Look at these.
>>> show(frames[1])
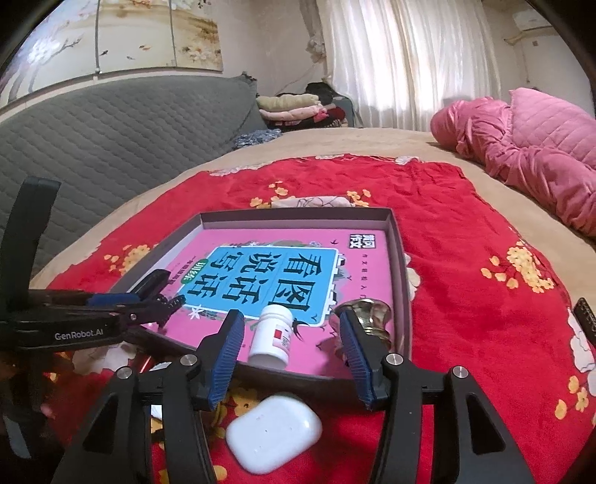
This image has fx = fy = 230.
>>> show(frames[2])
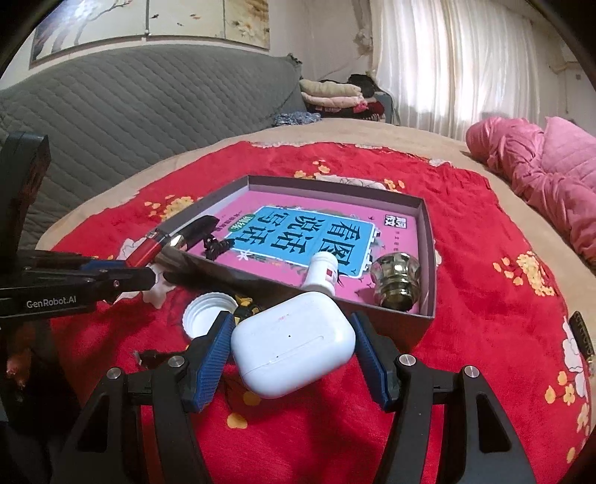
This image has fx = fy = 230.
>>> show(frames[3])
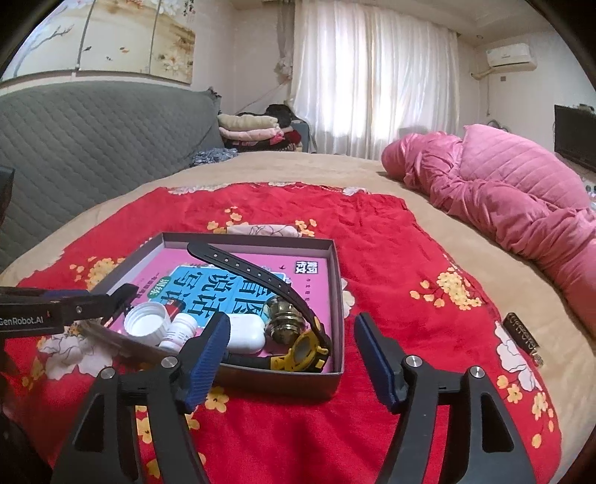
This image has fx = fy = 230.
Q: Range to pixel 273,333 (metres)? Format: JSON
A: {"answer_m": 0.193}
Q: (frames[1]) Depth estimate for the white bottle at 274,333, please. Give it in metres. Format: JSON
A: {"answer_m": 0.144}
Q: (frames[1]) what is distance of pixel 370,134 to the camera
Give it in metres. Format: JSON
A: {"answer_m": 1.114}
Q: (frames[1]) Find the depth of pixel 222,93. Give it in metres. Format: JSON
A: {"answer_m": 1.185}
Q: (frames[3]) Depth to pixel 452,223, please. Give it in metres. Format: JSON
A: {"answer_m": 0.545}
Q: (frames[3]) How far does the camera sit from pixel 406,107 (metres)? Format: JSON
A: {"answer_m": 2.125}
